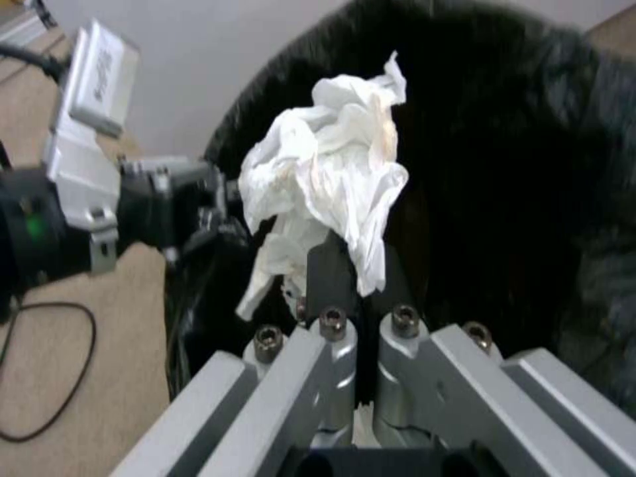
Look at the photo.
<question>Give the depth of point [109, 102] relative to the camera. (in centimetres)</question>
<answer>17.3 cm</answer>
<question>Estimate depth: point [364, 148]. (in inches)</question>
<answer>4.7 in</answer>
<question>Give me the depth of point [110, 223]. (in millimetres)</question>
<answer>171 mm</answer>
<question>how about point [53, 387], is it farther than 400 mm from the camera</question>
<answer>yes</answer>
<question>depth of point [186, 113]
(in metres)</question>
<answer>0.466 m</answer>
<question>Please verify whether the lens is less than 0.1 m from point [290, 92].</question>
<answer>no</answer>
